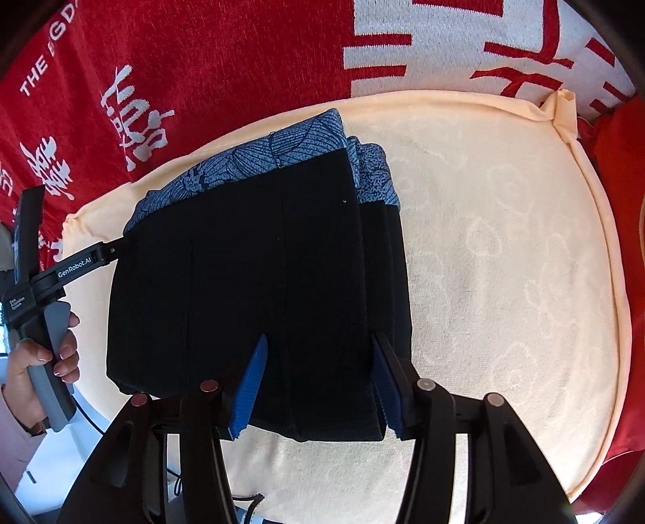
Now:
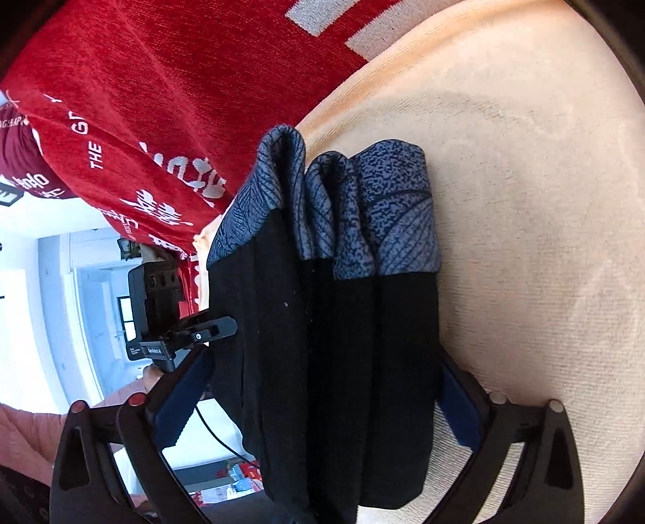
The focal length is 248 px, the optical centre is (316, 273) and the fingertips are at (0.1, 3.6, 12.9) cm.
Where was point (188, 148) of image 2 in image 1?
[159, 96]
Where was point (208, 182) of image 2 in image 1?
[146, 140]
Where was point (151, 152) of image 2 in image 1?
[127, 81]
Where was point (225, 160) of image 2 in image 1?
[191, 121]
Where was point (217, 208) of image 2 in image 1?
[130, 176]
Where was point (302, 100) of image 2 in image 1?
[290, 100]
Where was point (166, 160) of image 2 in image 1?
[131, 98]
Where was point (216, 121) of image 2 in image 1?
[228, 81]
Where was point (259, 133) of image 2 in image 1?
[237, 110]
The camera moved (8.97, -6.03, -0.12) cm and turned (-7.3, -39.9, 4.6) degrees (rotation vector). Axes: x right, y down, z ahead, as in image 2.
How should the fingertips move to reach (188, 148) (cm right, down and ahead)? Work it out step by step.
Match in image 1: (159, 96)
Lens distortion: too large to triangulate
Depth by eye ≈ 19.5 cm
Right of the camera ≈ -12.4 cm
Down from the camera ≈ -12.1 cm
From the fingertips = (right, down, depth) - fingertips = (-12.4, -12.1, 19.5) - (0.1, 3.6, 12.9) = (-12.5, -15.7, 6.6) cm
Between the fingers? no
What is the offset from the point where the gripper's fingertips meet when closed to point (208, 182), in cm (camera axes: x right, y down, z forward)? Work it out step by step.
Match in image 1: (146, 140)
Lens distortion: too large to triangulate
Depth by eye ≈ 25.5 cm
Right of the camera ≈ -12.6 cm
Down from the camera ≈ -10.5 cm
From the fingertips = (right, down, depth) - fingertips = (-12.6, -10.5, 25.5) - (0.1, 3.6, 12.9) = (-12.7, -14.1, 12.6) cm
Between the fingers? no
